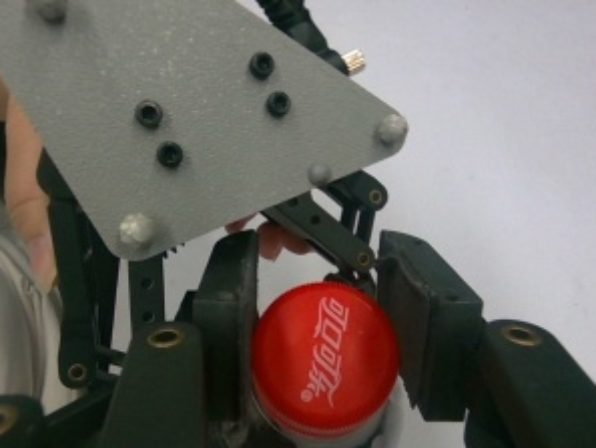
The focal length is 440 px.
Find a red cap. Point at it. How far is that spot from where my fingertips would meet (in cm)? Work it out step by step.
Where the fingertips would meet: pixel (314, 266), depth ≈ 11.2 cm
Red cap: pixel (324, 370), depth ≈ 8.8 cm
Forward = object depth - fingertip depth = 8.8 - 11.2 = -2.4 cm
Right of the fingertips ≈ 0.0 cm
Down from the fingertips ≈ 2.0 cm
Total distance = sqrt(forward^2 + right^2 + down^2) = sqrt((-2.4)^2 + 0.0^2 + 2.0^2) = 3.1 cm
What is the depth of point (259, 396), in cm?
8.4
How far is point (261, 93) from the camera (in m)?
0.08
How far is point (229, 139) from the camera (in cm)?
7.7
